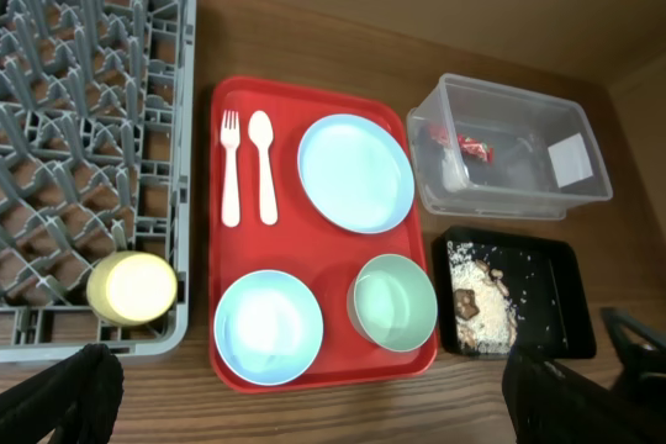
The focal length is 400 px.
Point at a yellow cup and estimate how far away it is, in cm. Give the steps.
Position in the image: (132, 283)
Edge pixels: (86, 289), (176, 289)
Size in pixels = 176 - 86 = 90 px
Physical size: about 7.3 cm
Depth = focal length * physical size / size in pixels = 400 * 7.3 / 90 = 32.4 cm
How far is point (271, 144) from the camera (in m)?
0.545
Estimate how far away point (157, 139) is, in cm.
48.8
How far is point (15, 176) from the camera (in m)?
0.414
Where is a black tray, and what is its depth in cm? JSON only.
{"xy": [535, 260], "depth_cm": 66.0}
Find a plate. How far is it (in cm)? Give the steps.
Position in the image: (354, 165)
Edge pixels: (309, 127), (402, 220)
Size in pixels = sqrt((402 - 309)^2 + (220 - 127)^2) = 132 px
Physical size: about 18.4 cm
Depth = focal length * physical size / size in pixels = 400 * 18.4 / 132 = 55.8 cm
